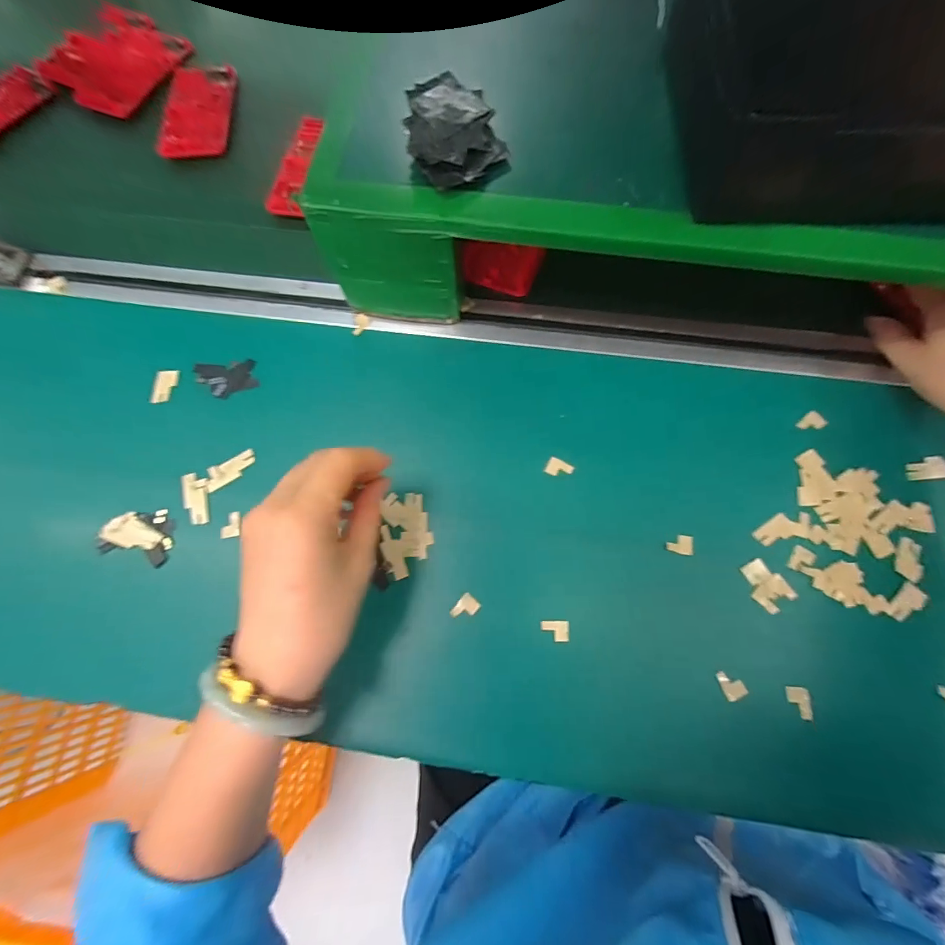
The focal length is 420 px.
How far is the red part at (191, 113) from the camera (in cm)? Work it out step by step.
Edges: (194, 66), (194, 159)
Actual size: about 9.2 cm
Size in pixels = 159 - 66 = 93 px
Distance from the camera = focal length * actual size / size in pixels = 420 * 9.2 / 93 = 41.5 cm
